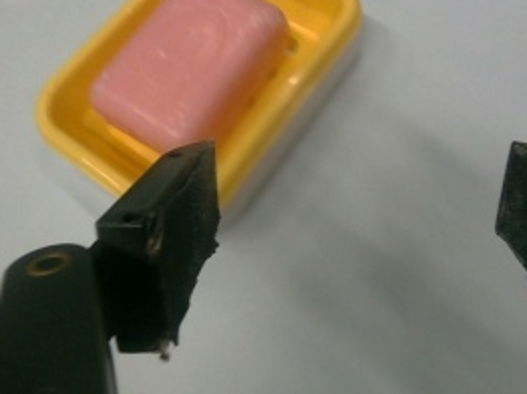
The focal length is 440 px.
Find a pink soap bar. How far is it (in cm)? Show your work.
Location: (176, 87)
Opposite edges: (145, 24), (245, 109)
Size in pixels = sqrt((245 - 145)^2 + (109 - 24)^2) = 131 px
Actual size ≈ 5.5 cm
Distance from the camera = focal length * actual size / size in pixels = 440 * 5.5 / 131 = 18.5 cm
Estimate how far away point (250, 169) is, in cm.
16.6
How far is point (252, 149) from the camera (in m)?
0.164
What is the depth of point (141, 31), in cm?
18.2
